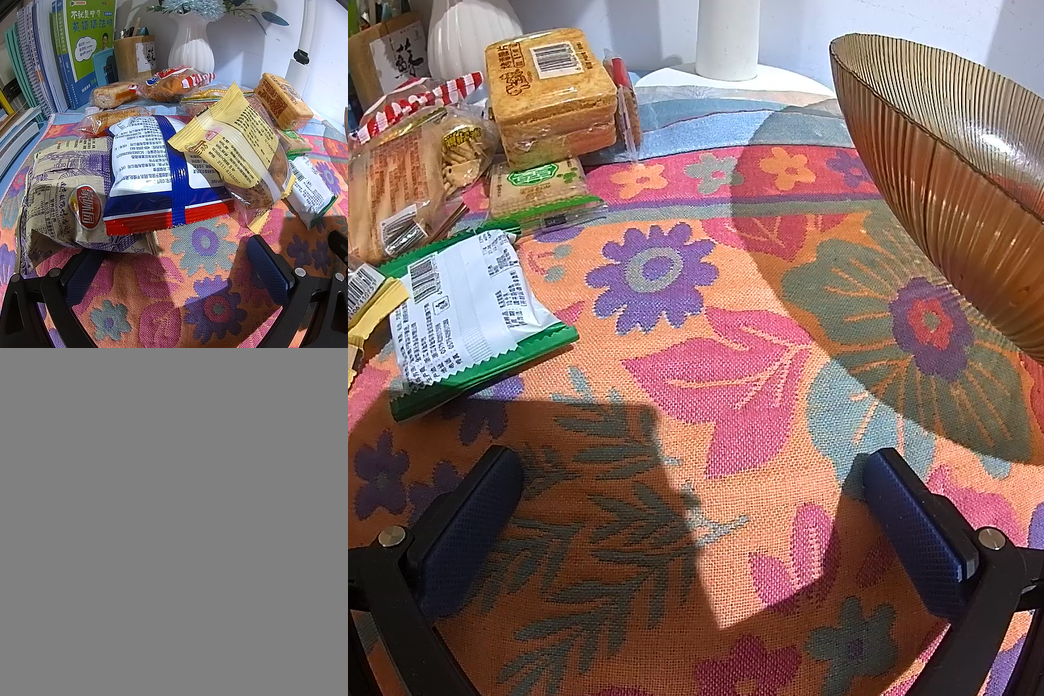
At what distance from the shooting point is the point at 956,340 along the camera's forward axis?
135mm

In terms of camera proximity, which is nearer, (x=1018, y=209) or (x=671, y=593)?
(x=1018, y=209)

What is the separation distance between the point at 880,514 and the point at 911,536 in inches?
0.66

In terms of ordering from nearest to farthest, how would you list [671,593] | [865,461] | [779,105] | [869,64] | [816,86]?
1. [671,593]
2. [865,461]
3. [869,64]
4. [779,105]
5. [816,86]

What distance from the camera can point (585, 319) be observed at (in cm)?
13.6

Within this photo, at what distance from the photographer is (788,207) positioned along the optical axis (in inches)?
6.80

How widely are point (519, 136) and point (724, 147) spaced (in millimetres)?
105

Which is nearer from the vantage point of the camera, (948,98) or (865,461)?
(865,461)

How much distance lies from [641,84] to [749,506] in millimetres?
287

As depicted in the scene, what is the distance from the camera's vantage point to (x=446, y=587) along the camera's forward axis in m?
0.062

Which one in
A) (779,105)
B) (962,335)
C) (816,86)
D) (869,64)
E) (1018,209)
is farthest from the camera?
(816,86)

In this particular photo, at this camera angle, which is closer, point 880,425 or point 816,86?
point 880,425

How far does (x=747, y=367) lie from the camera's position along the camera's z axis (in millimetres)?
127

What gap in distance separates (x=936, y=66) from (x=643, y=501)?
0.277m

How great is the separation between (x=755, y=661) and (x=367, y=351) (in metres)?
0.174

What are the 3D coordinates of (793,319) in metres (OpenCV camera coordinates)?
(0.034, -0.010, 0.138)

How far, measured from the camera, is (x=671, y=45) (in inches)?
11.75

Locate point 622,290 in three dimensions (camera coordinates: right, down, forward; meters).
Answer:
(-0.026, -0.021, 0.143)

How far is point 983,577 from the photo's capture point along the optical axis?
0.174 feet

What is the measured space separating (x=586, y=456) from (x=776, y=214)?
0.127 m

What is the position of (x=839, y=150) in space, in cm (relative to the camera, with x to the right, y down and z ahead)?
(8.0, -10.9, 19.5)

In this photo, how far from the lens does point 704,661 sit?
7.8 centimetres

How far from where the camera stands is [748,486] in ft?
0.348
